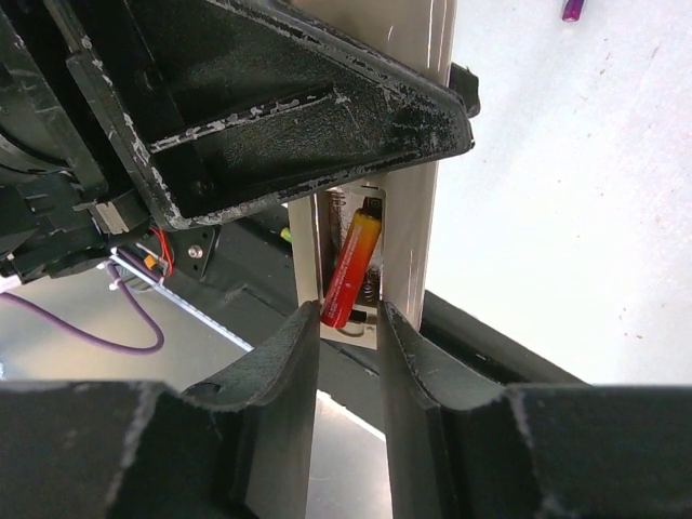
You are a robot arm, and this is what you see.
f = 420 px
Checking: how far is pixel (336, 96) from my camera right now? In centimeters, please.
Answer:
10.4 cm.
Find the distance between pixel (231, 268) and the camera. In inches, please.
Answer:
Looks like 17.0 in.
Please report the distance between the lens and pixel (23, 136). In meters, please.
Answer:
The camera is 0.139 m from pixel (23, 136).
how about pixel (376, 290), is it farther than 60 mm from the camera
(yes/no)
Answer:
yes
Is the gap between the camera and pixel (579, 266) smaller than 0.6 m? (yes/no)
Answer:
yes
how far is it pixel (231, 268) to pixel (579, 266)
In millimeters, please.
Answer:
My estimate is 315 mm.
